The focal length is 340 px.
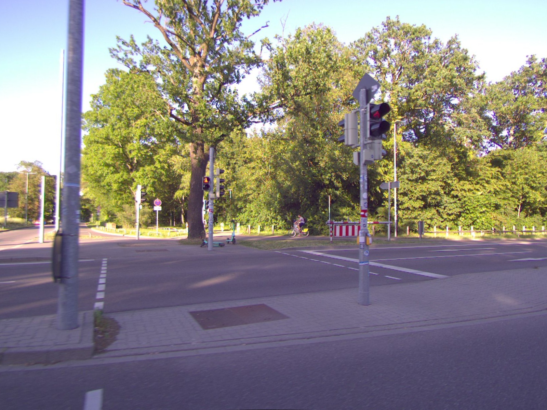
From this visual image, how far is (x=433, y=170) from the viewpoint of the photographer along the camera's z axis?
117 ft

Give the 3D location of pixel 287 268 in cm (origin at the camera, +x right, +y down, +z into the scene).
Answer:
(37, 165, 913)

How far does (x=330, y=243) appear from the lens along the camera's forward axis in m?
16.1

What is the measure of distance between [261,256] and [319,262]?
2.20 m

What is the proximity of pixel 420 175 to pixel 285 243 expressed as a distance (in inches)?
998

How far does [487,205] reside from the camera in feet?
115

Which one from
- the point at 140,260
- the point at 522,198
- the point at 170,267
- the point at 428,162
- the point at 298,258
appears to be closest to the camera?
the point at 170,267

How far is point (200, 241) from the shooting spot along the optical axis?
17010mm

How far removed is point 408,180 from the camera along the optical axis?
108 feet

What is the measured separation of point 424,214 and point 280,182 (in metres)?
15.5

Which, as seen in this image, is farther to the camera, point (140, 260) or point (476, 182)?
point (476, 182)

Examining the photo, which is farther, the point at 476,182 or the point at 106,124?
the point at 106,124

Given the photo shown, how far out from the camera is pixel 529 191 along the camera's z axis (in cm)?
3825

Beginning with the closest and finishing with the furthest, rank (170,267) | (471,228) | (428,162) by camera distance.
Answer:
1. (170,267)
2. (471,228)
3. (428,162)

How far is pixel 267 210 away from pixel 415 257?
76.0 ft

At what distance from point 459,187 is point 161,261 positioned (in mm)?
39831

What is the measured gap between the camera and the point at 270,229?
31.1 meters

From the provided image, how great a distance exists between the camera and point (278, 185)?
32639 mm

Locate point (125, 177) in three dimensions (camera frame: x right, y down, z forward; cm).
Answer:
(-1918, -349, 4362)

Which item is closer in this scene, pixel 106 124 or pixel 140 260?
pixel 140 260

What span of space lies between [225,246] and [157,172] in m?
36.0

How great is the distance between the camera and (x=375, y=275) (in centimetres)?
833

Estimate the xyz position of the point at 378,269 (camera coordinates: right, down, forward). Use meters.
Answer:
(2.86, 1.68, 9.16)
